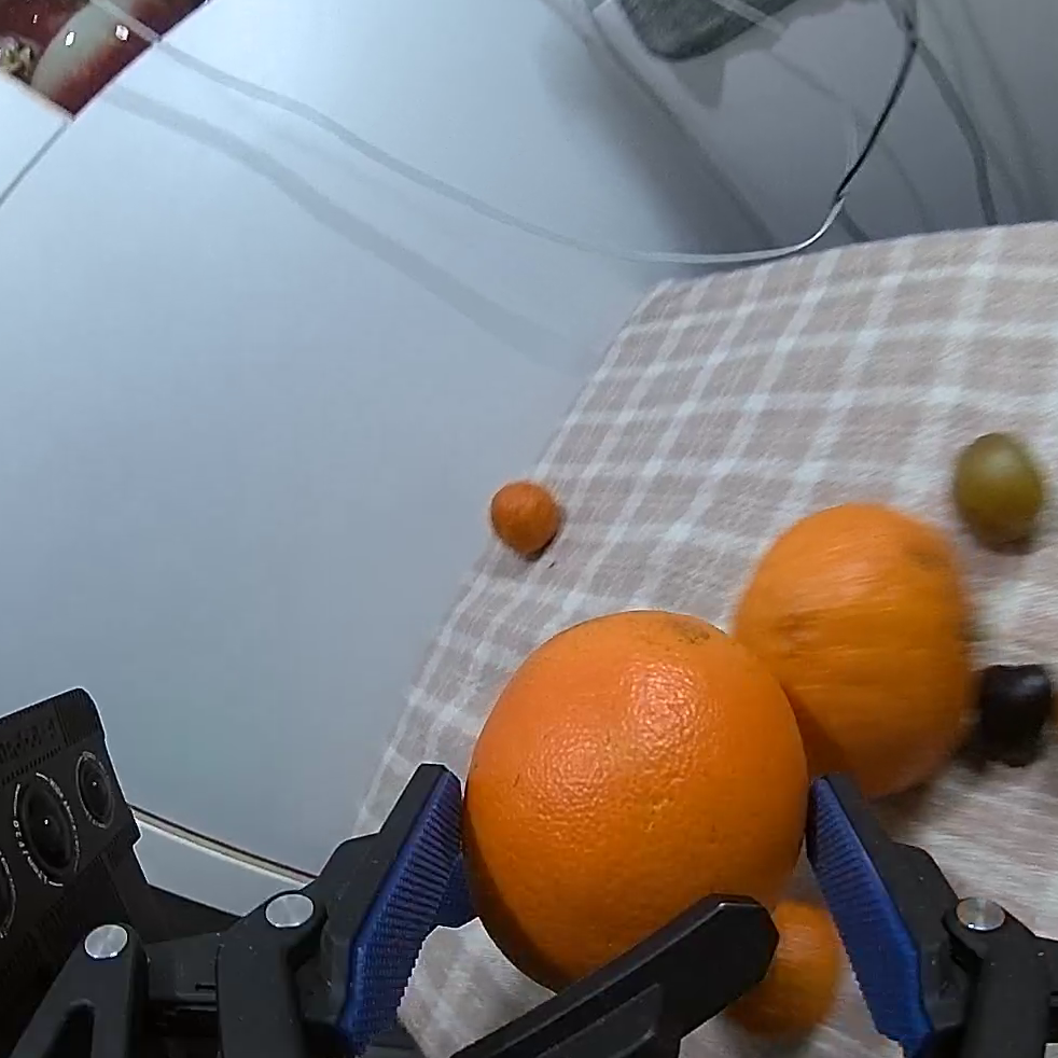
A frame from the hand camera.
The side of the image the greenish fruit at [1000, 486] must move toward to reach the lone mandarin is the left.
The photo shows the dark fruit at [1014, 707], relative to the large orange at [631, 782], on the right.
Sliding the dark fruit at [1014, 707] over to the greenish fruit at [1000, 486] would move it in the image in this vertical direction: up.
In image terms, the vertical direction the large orange at [631, 782] must move to reach the lone mandarin is up.
